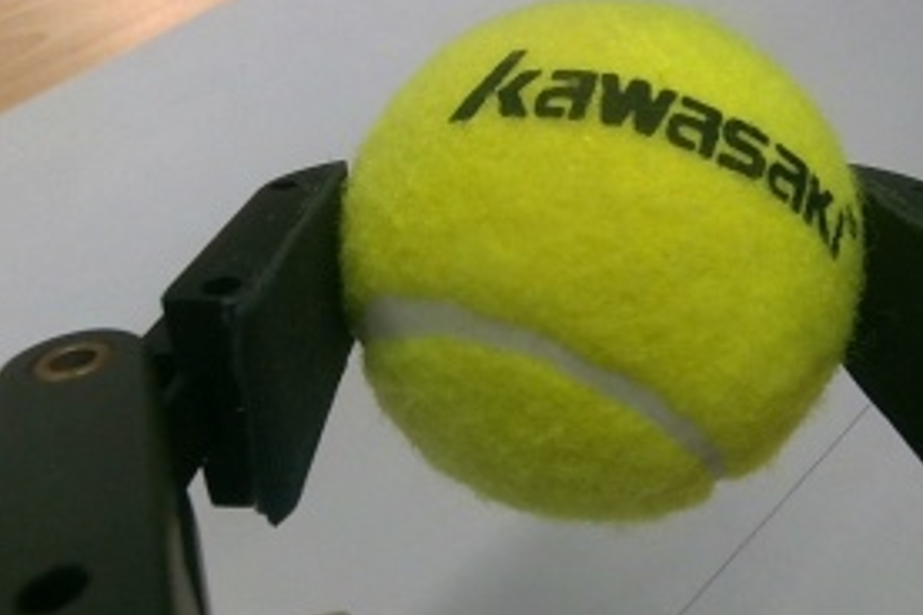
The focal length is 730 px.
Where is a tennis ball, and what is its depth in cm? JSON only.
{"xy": [600, 202], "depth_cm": 7.7}
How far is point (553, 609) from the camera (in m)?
0.20
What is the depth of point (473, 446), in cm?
8.7
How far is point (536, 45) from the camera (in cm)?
8.7
